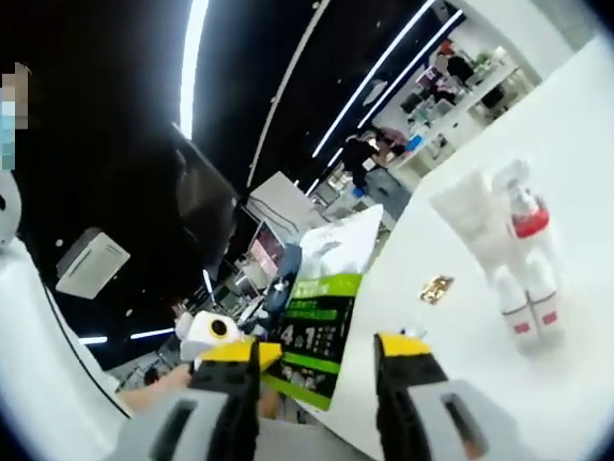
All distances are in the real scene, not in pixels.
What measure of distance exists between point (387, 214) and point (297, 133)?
2.57m

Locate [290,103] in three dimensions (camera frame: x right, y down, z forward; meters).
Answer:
(-0.289, -2.085, 3.250)

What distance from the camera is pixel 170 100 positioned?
1529 mm

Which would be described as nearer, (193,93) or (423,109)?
(193,93)

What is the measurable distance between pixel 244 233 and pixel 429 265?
4230mm

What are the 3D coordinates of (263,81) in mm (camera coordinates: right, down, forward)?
(-566, -1884, 2355)

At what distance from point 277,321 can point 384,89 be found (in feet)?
19.46

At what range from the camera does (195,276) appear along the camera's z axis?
173.10 inches

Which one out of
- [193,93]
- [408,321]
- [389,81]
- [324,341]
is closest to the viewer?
[324,341]

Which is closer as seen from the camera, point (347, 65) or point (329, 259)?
point (329, 259)

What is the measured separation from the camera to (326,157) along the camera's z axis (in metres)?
5.28

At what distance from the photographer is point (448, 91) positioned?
292.8 centimetres

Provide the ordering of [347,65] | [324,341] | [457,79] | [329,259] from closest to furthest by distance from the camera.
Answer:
1. [324,341]
2. [329,259]
3. [457,79]
4. [347,65]

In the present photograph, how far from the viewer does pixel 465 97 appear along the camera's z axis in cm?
199.5

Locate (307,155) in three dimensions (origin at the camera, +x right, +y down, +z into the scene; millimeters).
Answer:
(2, -1742, 5024)

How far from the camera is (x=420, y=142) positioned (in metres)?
2.43

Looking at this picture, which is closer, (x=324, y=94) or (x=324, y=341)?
(x=324, y=341)

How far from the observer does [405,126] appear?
15.434ft

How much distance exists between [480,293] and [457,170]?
65.0 centimetres

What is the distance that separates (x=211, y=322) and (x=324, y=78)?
400.9cm

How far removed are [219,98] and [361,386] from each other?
277.1 centimetres

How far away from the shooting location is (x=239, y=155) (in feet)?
11.43

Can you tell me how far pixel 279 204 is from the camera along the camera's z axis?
4811 mm
